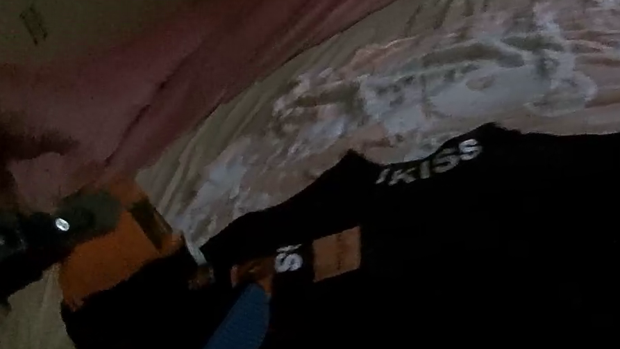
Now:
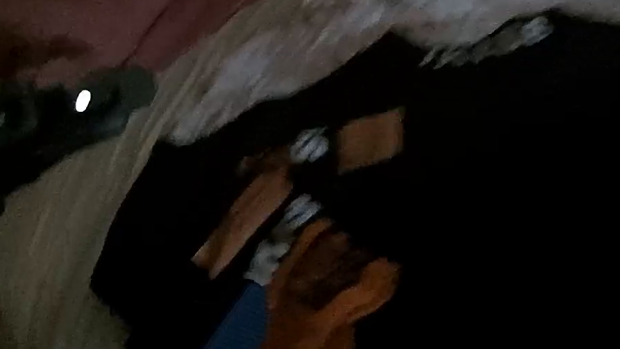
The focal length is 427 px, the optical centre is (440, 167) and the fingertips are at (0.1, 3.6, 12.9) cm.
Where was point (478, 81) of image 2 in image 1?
[427, 194]
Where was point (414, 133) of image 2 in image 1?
[370, 249]
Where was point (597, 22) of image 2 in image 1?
[527, 133]
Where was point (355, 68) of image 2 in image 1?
[322, 187]
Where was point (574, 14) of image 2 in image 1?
[507, 126]
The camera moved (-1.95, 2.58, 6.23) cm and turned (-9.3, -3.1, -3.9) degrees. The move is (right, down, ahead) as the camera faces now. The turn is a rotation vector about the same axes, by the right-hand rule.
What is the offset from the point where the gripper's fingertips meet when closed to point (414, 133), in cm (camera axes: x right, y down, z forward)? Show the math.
Same point in image 1: (370, 249)
Lens distortion: small
With the camera's turn undone = (370, 249) rotated by (9.3, 3.1, 3.9) degrees = (392, 174)
Disparity in y = 174 - 133 = 41 px
Pixels from centre = 174 - 167 = 7 px
Depth = (focal length · move down - pixels from centre · move ahead) / disparity = (427 · 2.58 - 7 · 6.23) / 41 = (1101.66 - 43.61) / 41 = 1058.05 / 41 = 25.8 cm
Right of the camera = (x - centre x) · depth / focal length = (414 - 440) · 25.8 / 427 = -1.6 cm
Down from the camera = (y - centre y) · depth / focal length = (133 - 167) · 25.8 / 427 = -2.1 cm
Offset = (right, down, depth) - fingertips = (-1.6, -2.1, 25.8) - (0.1, 3.6, 12.9) = (-1.7, -5.7, 12.9) cm
Would closing now pinch that exact spot? no
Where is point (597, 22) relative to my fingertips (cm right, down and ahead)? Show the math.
Same point in image 1: (527, 133)
Lens distortion: too large to triangulate
Depth by eye ≈ 27.7 cm
Right of the camera ≈ 11.2 cm
Down from the camera ≈ -10.3 cm
Offset = (right, down, depth) - fingertips = (11.2, -10.3, 27.7) - (0.1, 3.6, 12.9) = (11.1, -13.9, 14.8) cm
Would closing now pinch that exact spot? no
